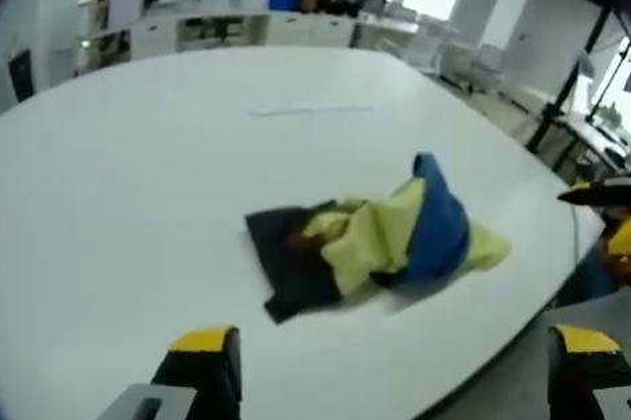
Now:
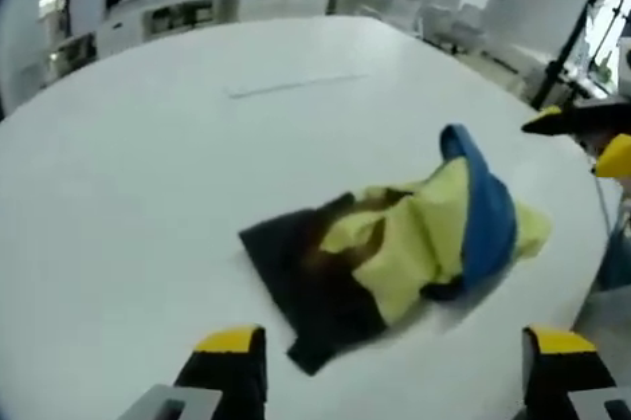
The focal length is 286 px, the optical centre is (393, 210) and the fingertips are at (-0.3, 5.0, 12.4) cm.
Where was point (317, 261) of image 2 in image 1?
[298, 240]
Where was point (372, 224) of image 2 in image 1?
[342, 220]
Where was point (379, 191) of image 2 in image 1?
[357, 201]
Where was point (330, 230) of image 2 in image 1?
[312, 221]
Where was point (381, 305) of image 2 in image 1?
[338, 278]
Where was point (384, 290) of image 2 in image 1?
[342, 268]
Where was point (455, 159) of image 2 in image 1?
[417, 178]
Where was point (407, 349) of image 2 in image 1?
[357, 319]
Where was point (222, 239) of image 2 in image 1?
[230, 220]
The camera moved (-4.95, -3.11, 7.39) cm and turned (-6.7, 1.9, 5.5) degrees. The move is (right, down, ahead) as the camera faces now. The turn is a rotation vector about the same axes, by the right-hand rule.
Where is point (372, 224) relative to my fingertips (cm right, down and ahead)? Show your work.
Same point in image 1: (342, 220)
Lens distortion: small
Corrected for the turn = (342, 220) rotated by (6.7, -1.9, -5.5) degrees = (332, 192)
Shift in x = 332 - 372 = -40 px
Pixels from centre = 332 - 393 = -61 px
Depth = (focal length * move right - pixels from centre * move ahead) / shift = (286 * (-4.95) - (-61) * 7.39) / (-40) = (-1415.7 - (-450.79)) / (-40) = -964.91 / (-40) = 24.1 cm
Right of the camera = (x - centre x) * depth / focal length = (372 - 393) * 24.1 / 286 = -1.8 cm
Down from the camera = (y - centre y) * depth / focal length = (224 - 210) * 24.1 / 286 = 1.2 cm
From the fingertips = (right, down, depth) - fingertips = (-1.8, 1.2, 24.1) - (-0.3, 5.0, 12.4) = (-1.5, -3.8, 11.7) cm
Between the fingers? no
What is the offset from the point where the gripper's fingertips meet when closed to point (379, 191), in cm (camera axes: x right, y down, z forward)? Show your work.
Same point in image 1: (357, 201)
Lens distortion: small
Corrected for the turn = (357, 201) rotated by (6.7, -1.9, -5.5) degrees = (345, 171)
Shift in x = 345 - 379 = -34 px
Pixels from centre = 345 - 393 = -48 px
Depth = (focal length * move right - pixels from centre * move ahead) / shift = (286 * (-4.95) - (-48) * 7.39) / (-34) = (-1415.7 - (-354.72)) / (-34) = -1060.98 / (-34) = 31.2 cm
Right of the camera = (x - centre x) * depth / focal length = (379 - 393) * 31.2 / 286 = -1.5 cm
Down from the camera = (y - centre y) * depth / focal length = (191 - 210) * 31.2 / 286 = -2.1 cm
From the fingertips = (right, down, depth) - fingertips = (-1.5, -2.1, 31.2) - (-0.3, 5.0, 12.4) = (-1.2, -7.1, 18.8) cm
Between the fingers? no
